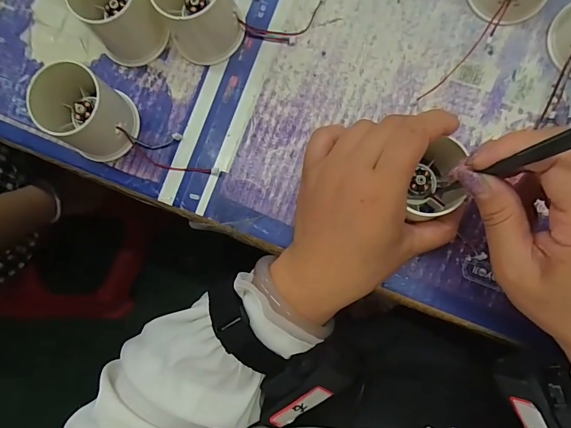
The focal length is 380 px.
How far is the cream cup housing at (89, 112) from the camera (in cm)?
26.9
